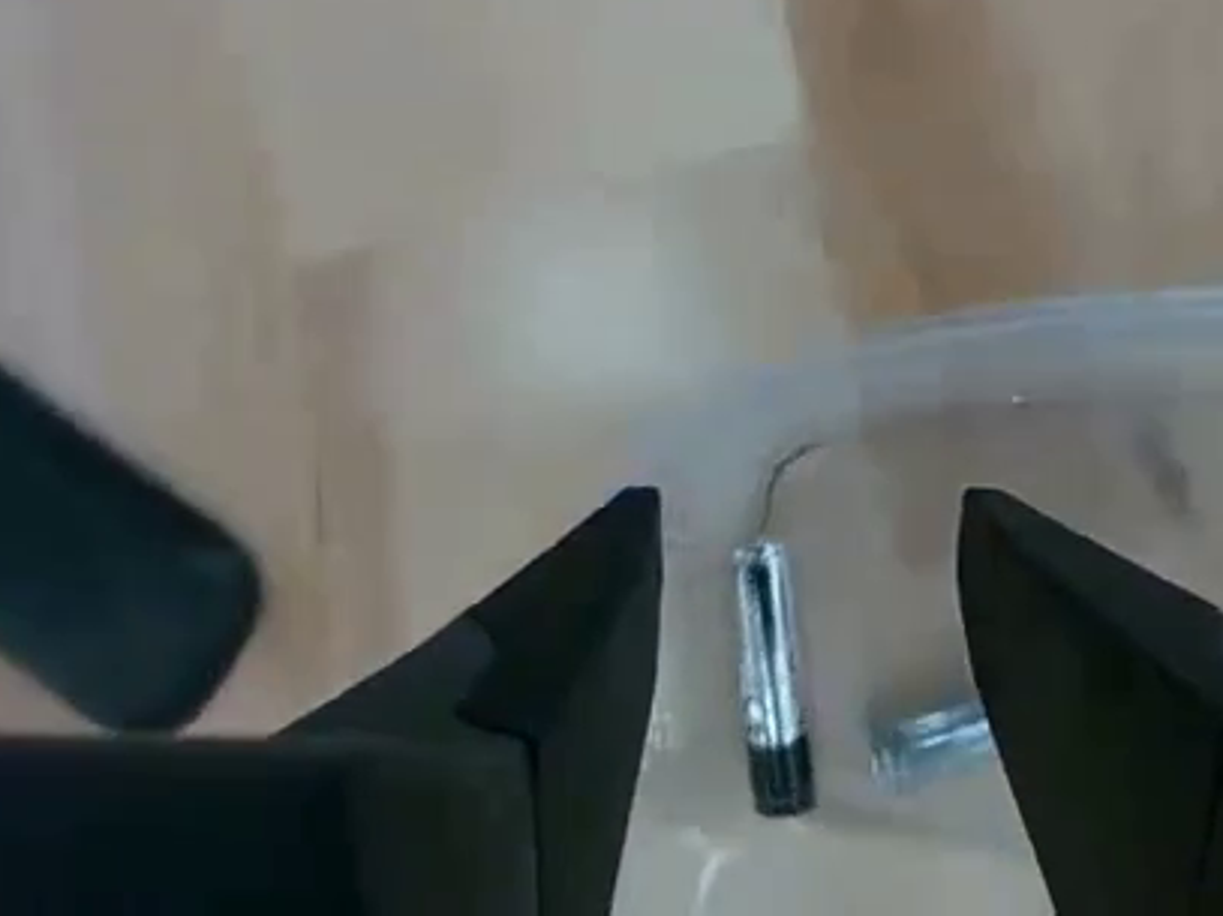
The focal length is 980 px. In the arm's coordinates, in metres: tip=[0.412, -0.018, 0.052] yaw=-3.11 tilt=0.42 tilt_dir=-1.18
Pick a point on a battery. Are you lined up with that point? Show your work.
Battery: at (770, 677)
Where the gripper would land: (855, 498)
Gap right in the image ~ -0.015 m
Gap up in the image ~ -0.032 m
Image right, in the arm's axes = (cos(yaw), sin(yaw)) = (cos(-3.11), sin(-3.11)) = (-1.000, -0.032)
Image up, in the arm's axes = (-sin(yaw), cos(yaw)) = (0.032, -1.000)
Move = gap right * image right + gap up * image up = -0.015 * (-1.000, -0.032) + (-0.032) * (0.032, -1.000) = (0.014, 0.032) m
Goal = tip + move = (0.412, -0.018) + (0.014, 0.032) = (0.426, 0.014) m
Length of the move = sqrt(0.014**2 + 0.032**2) = 0.035 m
Lined up (within 0.02 m)? 0.035 >= 0.02, so no
